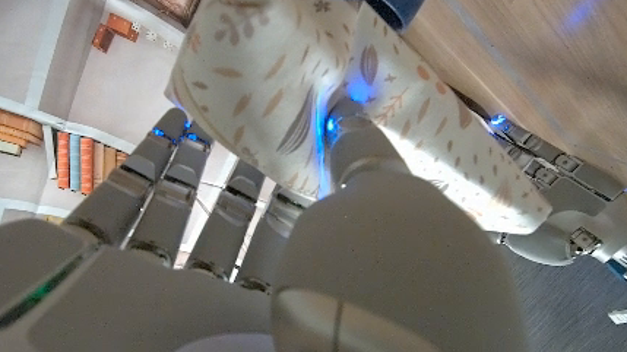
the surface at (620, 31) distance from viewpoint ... 33.7 cm
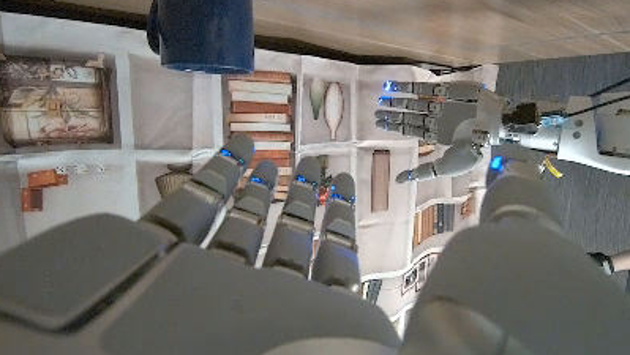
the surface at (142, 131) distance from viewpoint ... 63.1 cm
